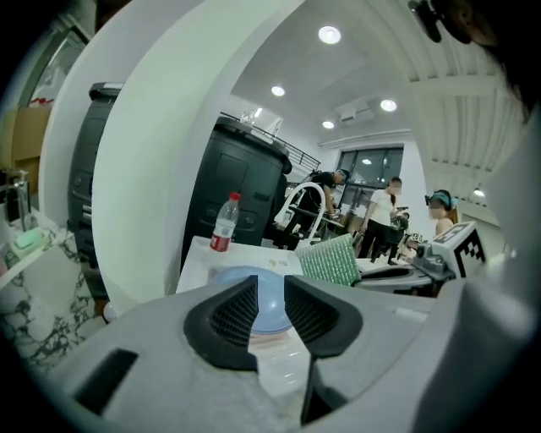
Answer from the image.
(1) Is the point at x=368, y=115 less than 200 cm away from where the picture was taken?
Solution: No.
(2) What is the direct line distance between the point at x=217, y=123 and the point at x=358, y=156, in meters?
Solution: The distance separating the point at x=217, y=123 and the point at x=358, y=156 is roughly 6.584 m.
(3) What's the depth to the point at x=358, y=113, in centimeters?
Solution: The point at x=358, y=113 sits 343.4 cm from the camera.
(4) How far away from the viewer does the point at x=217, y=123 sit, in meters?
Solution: From where the picture was taken, the point at x=217, y=123 is about 0.497 m away.
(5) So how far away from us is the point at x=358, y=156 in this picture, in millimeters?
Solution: The point at x=358, y=156 appears at a camera distance of 4929 mm.
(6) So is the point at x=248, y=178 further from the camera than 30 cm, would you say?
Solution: Yes.
